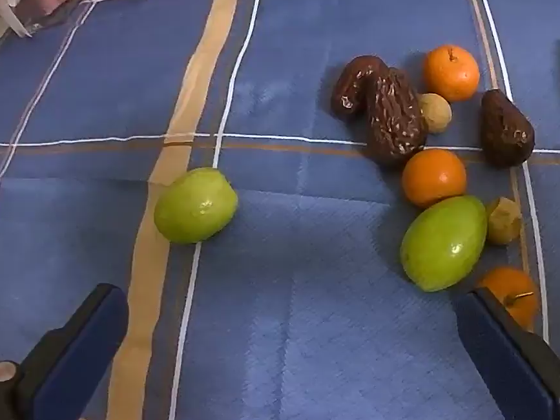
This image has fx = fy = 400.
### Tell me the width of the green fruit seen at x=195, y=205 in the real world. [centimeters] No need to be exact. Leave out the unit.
5

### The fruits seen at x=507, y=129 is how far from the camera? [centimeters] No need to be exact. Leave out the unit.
20

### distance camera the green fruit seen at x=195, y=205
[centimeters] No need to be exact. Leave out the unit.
21

